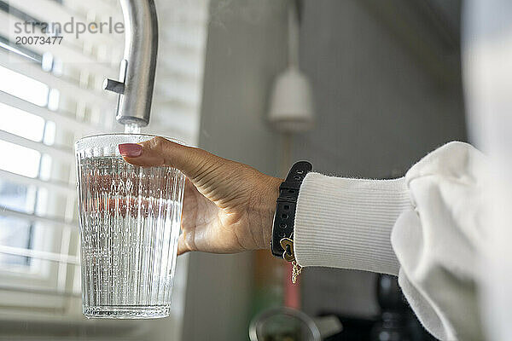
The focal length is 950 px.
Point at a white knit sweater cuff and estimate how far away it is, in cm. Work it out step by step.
Pixel: (348, 222)
Edge pixels: (295, 228), (410, 206)
Apparent span = √((410 − 295)² + (228 − 206)²) = 117 px
Real span ≈ 8.8 cm
Depth = focal length × real span / apparent span = 950 × 8.8 / 117 = 71.5 cm
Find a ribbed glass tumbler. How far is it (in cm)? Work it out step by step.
Pixel: (126, 229)
Edge pixels: (118, 134), (133, 318)
Apparent span = √((133 − 118)² + (318 − 134)²) = 185 px
Real span ≈ 12.8 cm
Depth = focal length × real span / apparent span = 950 × 12.8 / 185 = 65.7 cm
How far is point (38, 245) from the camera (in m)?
0.79
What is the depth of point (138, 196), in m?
0.66
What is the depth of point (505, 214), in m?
0.48
